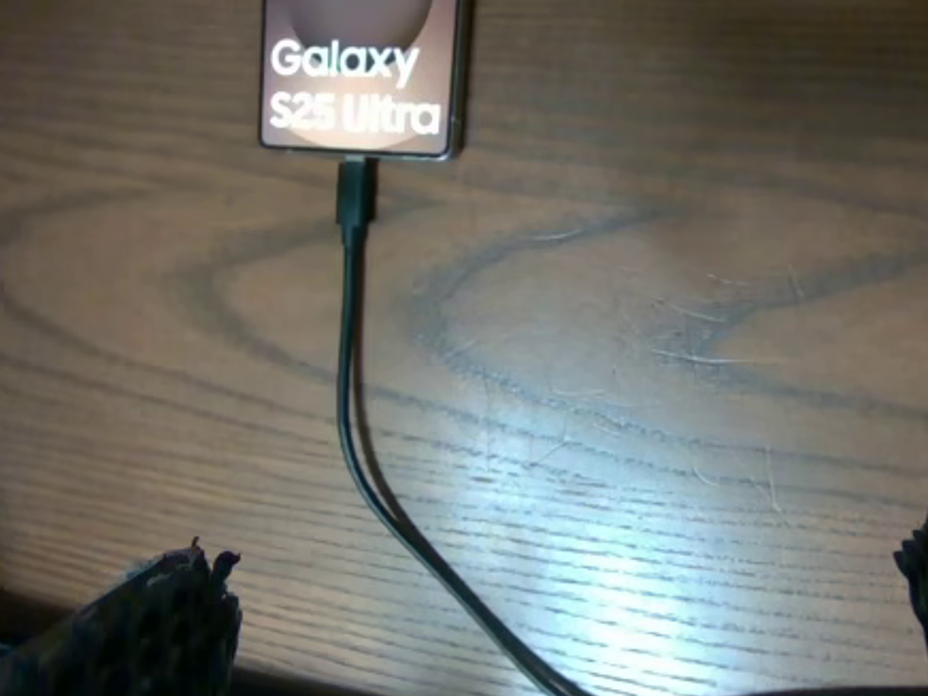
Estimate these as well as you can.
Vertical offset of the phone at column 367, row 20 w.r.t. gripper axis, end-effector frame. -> Up: 7.2 cm
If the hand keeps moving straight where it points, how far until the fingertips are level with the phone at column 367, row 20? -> Approx. 19.5 cm
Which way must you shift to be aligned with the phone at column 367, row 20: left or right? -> Left
